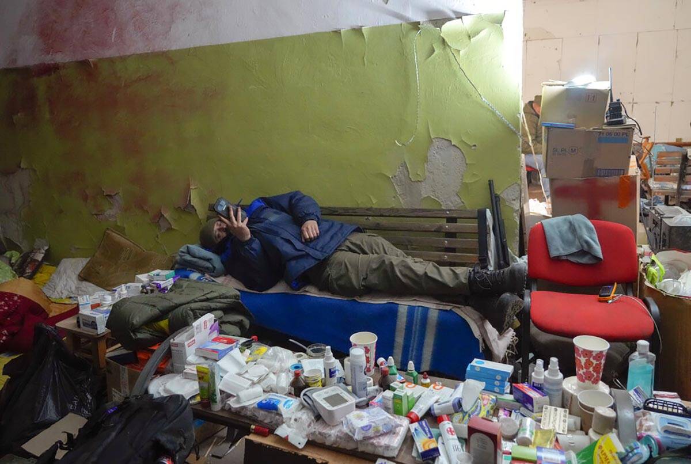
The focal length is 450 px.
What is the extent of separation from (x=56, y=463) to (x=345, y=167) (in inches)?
91.2

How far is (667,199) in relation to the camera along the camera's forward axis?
4488 mm

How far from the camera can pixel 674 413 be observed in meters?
1.24

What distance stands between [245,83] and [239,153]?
0.51m

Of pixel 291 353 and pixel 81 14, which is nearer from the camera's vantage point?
pixel 291 353

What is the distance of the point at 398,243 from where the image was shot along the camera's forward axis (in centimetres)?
300

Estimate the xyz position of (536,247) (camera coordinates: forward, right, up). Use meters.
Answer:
(2.43, 1.02, -0.08)

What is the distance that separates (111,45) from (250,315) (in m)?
2.83

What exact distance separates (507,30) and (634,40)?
13.6 feet

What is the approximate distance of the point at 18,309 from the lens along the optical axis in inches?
120

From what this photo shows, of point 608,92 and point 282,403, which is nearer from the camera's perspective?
point 282,403

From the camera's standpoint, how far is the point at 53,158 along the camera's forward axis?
4.21 metres

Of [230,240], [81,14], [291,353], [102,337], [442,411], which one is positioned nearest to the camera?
[442,411]

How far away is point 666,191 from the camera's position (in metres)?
4.39

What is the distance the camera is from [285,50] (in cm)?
321

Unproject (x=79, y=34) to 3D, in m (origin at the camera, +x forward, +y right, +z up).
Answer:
(3.92, -2.30, 1.71)

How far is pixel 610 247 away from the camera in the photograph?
7.67 ft

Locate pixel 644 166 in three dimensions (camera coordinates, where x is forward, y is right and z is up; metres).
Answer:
(4.87, 3.21, 0.71)

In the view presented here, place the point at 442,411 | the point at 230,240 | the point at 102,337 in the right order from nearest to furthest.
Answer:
the point at 442,411 < the point at 102,337 < the point at 230,240

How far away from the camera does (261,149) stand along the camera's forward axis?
11.1ft

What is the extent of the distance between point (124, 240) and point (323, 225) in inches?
81.2

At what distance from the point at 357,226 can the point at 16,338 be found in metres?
2.33
